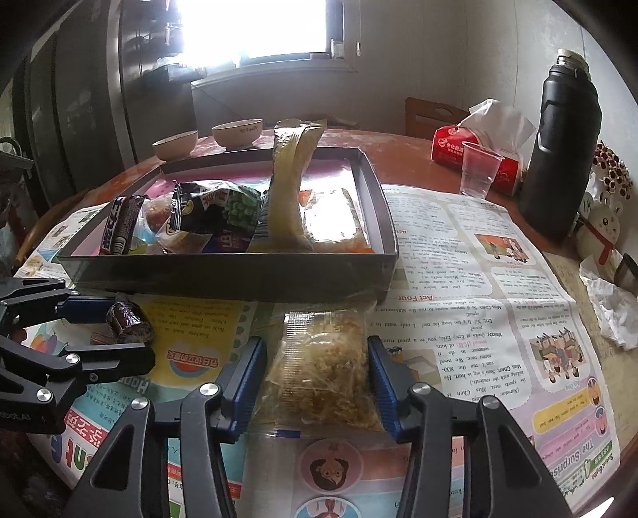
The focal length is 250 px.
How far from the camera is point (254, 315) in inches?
5.70

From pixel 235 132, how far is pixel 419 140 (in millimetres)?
496

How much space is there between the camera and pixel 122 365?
0.088 m

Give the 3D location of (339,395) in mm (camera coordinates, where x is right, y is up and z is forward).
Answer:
(9, -45, 87)

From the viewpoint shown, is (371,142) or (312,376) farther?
(371,142)

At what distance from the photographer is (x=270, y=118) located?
43.86 inches

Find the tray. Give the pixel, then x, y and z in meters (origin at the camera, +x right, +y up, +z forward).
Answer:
[223, 275], at (-0.054, 0.002, 0.136)

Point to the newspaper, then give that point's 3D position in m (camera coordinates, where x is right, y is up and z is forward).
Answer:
(459, 255), at (0.125, 0.020, 0.188)

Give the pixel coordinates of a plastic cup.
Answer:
(477, 169)

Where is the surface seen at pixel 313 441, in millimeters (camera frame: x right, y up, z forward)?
(-1, -74, 93)

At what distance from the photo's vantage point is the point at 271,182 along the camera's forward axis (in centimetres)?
12.7

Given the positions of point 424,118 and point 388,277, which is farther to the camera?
point 424,118

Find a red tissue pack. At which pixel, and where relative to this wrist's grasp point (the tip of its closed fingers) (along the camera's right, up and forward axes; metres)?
[451, 148], offset (0.245, 0.275, 0.222)

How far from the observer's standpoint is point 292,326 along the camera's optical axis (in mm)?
114

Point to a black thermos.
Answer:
(562,152)

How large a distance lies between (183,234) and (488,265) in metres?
0.250

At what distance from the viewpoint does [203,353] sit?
125 millimetres

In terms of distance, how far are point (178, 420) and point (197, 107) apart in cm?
155.5

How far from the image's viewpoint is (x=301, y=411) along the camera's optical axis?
0.088 metres

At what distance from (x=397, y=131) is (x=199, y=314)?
53.48 inches

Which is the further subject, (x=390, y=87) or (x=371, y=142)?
(x=390, y=87)

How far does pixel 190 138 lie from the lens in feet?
1.369
